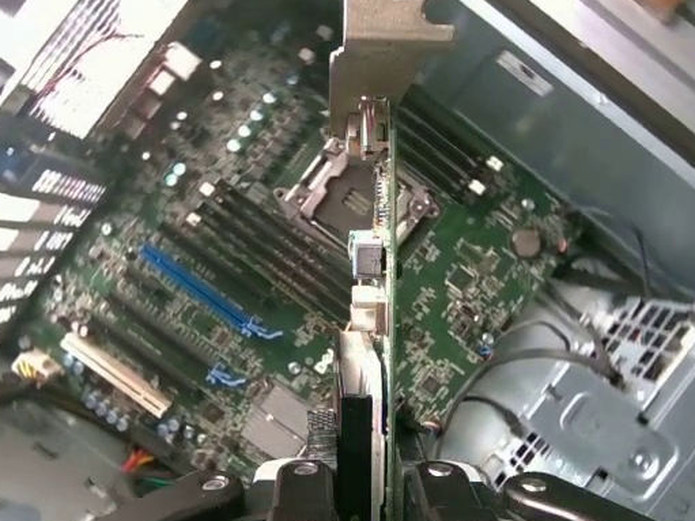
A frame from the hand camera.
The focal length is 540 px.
Now find how far the drive cage near (x=611, y=422) is from point (x=250, y=459).
[a] 0.239 metres
[b] 0.120 metres

[a]

Now find how far point (x=478, y=332) is from the motherboard near (x=475, y=272).
[a] 0.011 metres
[b] 0.022 metres
[c] 0.043 metres
[d] 0.085 metres

[c]

Now find how far point (x=414, y=324) is from point (x=612, y=355).
[a] 0.140 metres
[b] 0.067 metres

[a]

Now find how far point (x=656, y=189) is from point (x=605, y=215).
[a] 0.039 metres
[b] 0.079 metres

[b]

Where along the depth axis is the motherboard near (x=475, y=272), counting from the camera?
[a] 0.127 metres
[b] 0.388 metres
[c] 0.222 metres

[b]

the depth at the drive cage near (x=611, y=422)?
[a] 0.135 metres
[b] 0.312 metres
[c] 0.205 metres

[b]

Estimate the camera's range to point (x=250, y=459).
[a] 1.425 metres
[b] 0.738 metres
[c] 0.382 metres

[c]

Can you tell me whether point (x=656, y=189) or point (x=414, y=324) is closer to the camera?
[a] point (x=656, y=189)
[b] point (x=414, y=324)

[a]

